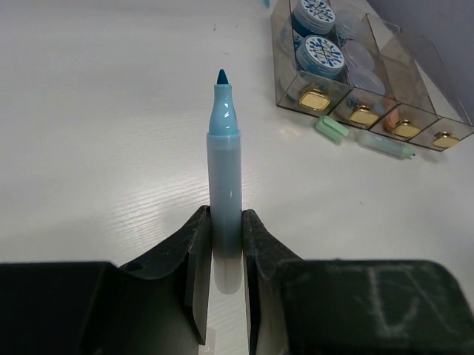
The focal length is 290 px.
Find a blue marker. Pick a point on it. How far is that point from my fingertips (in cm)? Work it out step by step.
Where the fingertips would meet: pixel (227, 213), depth ≈ 14.9 cm
Blue marker: pixel (224, 166), depth ≈ 12.6 cm
Ahead = object depth - fingertip depth = 12.6 - 14.9 = -2.3 cm
Right of the fingertips ≈ 0.0 cm
Down from the fingertips ≈ -2.3 cm
Distance = sqrt(ahead^2 + right^2 + down^2) = sqrt((-2.3)^2 + 0.0^2 + (-2.3)^2) = 3.3 cm
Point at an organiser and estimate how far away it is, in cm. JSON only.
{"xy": [381, 92], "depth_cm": 41.2}
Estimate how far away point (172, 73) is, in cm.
36.5
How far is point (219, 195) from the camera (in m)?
0.13
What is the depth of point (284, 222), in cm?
32.0
